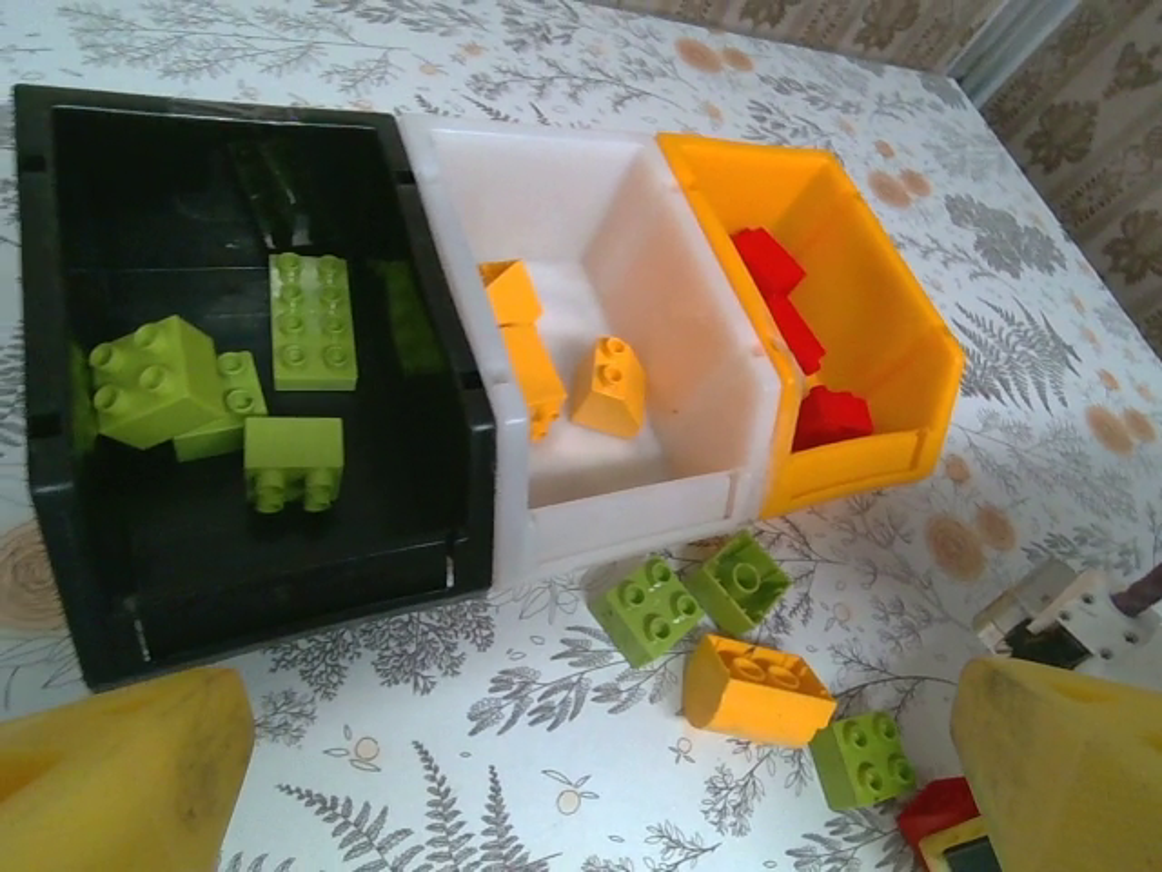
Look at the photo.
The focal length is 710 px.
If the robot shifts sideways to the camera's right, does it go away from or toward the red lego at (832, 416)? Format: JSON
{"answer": "toward"}
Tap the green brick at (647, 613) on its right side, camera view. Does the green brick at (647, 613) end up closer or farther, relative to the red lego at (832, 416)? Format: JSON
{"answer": "farther"}
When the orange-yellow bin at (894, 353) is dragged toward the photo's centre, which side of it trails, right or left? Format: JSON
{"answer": "right"}
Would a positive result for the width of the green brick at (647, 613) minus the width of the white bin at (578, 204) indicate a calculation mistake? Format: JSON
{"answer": "yes"}
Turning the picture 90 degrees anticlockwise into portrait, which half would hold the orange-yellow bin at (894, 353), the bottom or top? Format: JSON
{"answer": "top"}
